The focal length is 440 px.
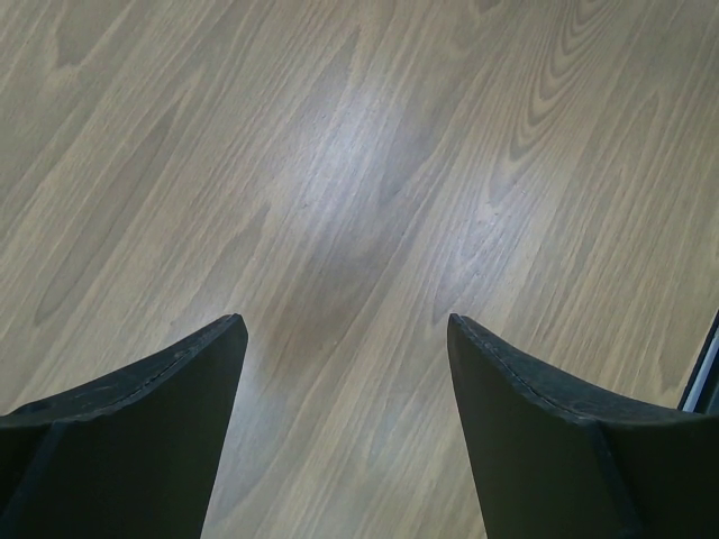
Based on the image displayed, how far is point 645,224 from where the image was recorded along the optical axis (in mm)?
312

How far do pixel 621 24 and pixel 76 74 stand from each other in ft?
1.24

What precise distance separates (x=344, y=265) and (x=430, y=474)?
0.473ft

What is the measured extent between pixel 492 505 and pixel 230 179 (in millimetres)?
237

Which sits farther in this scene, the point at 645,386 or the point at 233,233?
the point at 645,386

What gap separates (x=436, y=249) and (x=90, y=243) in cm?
21.4

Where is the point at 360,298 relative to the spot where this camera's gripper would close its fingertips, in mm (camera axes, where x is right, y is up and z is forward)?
(4, 2, 131)

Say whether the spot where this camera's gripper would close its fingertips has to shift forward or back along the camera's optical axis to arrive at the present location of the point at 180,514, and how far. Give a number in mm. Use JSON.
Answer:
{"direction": "back", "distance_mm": 51}

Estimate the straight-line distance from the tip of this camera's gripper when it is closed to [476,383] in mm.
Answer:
51

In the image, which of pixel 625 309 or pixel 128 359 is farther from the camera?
pixel 625 309

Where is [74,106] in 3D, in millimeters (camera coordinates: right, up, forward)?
(-177, 104, 267)

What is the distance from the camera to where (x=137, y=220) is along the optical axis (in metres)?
0.27

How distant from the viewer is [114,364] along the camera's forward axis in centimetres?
25.8

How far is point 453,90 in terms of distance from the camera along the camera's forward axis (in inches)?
11.82

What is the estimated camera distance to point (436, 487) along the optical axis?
10.96 inches

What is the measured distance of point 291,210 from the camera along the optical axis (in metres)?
0.28

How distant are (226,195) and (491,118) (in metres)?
0.19

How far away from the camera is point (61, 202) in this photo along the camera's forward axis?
26.1 centimetres

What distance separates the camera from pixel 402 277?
286 mm

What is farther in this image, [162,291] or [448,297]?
[448,297]

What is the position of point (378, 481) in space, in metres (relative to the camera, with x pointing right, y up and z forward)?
(0.010, -0.129, 0.274)

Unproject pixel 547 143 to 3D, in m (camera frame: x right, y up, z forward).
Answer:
(0.130, 0.093, 0.307)

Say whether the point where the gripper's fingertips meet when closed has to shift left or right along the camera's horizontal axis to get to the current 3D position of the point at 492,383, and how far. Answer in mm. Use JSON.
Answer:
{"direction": "right", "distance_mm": 36}

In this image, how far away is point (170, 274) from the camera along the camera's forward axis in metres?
0.27

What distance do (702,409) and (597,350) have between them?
0.299 feet
